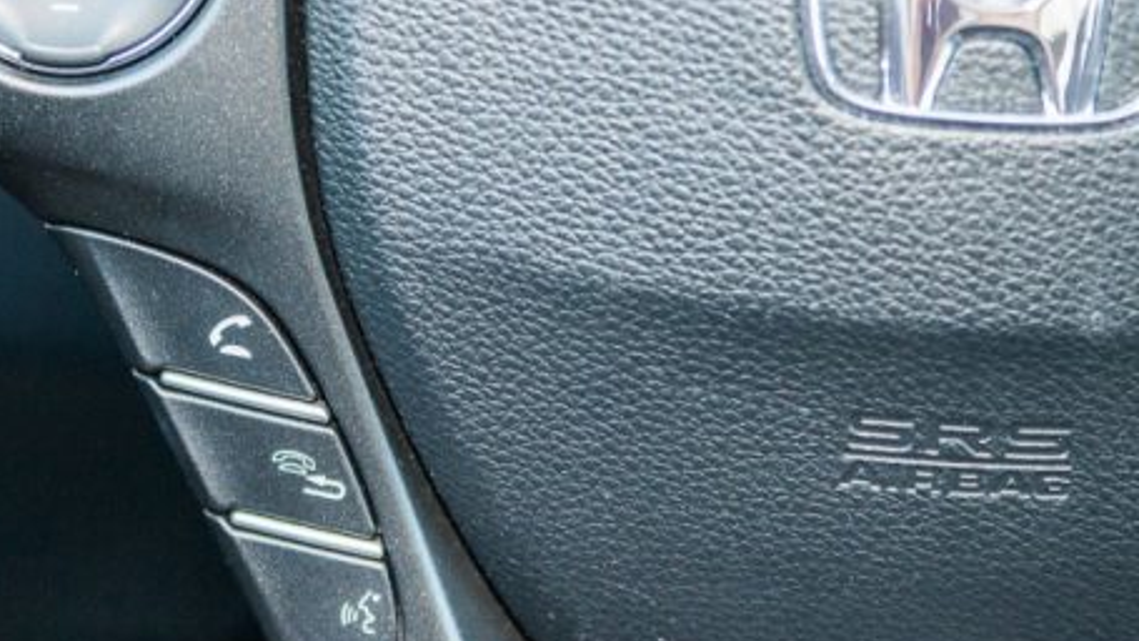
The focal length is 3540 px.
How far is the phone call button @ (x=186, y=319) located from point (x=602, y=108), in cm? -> 5.9 cm
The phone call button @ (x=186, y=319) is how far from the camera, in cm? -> 43.8 cm
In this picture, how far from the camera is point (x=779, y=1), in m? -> 0.410 m
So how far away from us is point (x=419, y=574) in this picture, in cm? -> 44.4 cm
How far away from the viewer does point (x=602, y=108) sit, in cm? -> 41.7 cm
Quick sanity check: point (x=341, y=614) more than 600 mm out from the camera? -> no
